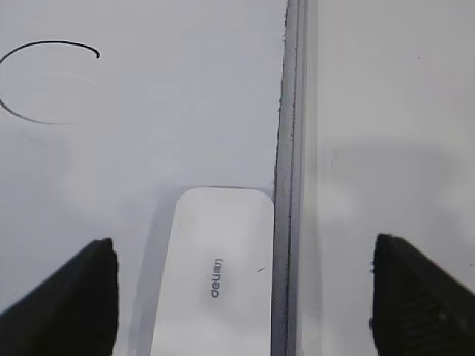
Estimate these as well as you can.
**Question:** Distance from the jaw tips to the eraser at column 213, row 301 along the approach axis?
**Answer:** roughly 11.8 cm

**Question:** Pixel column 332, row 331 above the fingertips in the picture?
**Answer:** no

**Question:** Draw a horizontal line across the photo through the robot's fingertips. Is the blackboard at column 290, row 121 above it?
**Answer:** yes

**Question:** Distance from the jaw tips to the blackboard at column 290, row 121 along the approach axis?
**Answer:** roughly 27.1 cm

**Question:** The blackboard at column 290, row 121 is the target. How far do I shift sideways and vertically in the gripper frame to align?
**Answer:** 4.1 cm right; 5.9 cm down

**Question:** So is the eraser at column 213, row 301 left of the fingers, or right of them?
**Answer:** left

